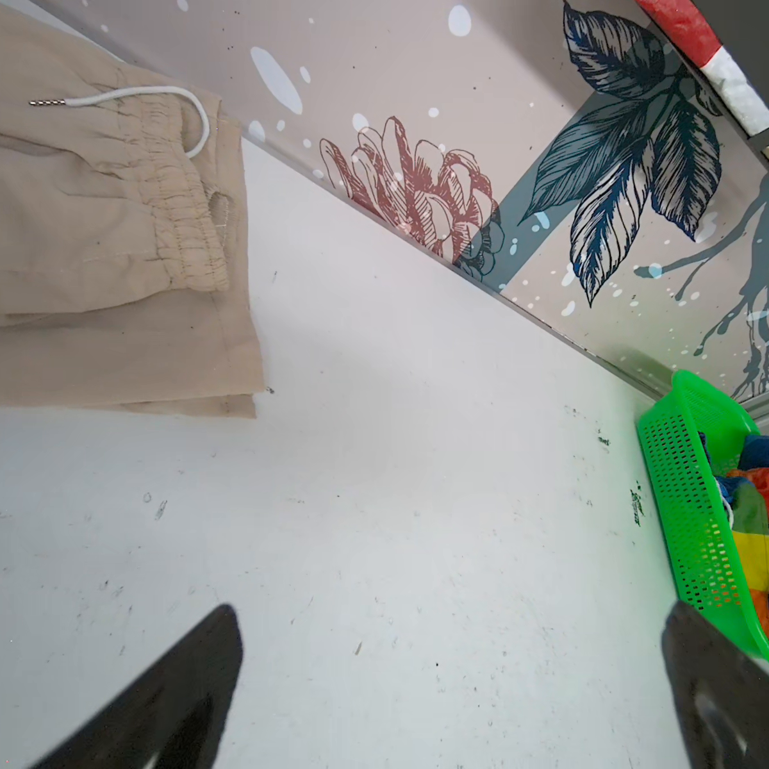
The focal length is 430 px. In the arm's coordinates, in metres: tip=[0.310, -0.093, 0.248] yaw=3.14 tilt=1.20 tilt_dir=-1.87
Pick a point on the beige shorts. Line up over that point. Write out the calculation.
Beige shorts: at (4, 232)
Going straight down, the gripper lands at: (200, 685)
Offset right in the picture ~ -0.173 m
Offset up in the picture ~ 0.197 m
Picture right, in the arm's axes = (cos(yaw), sin(yaw)) = (cos(3.14), sin(3.14)) = (-1.000, 0.002)
Picture up, in the arm's axes = (-sin(yaw), cos(yaw)) = (-0.002, -1.000)
Move = offset right * picture right + offset up * picture up = -0.173 * (-1.000, 0.002) + 0.197 * (-0.002, -1.000) = (0.173, -0.197) m
Goal = tip + move = (0.310, -0.093) + (0.173, -0.197) = (0.483, -0.290) m
Distance to move = sqrt(0.173**2 + (-0.197)**2) = 0.262 m
Lined up to begin with (within 0.02 m)? 0.262 >= 0.02, so no
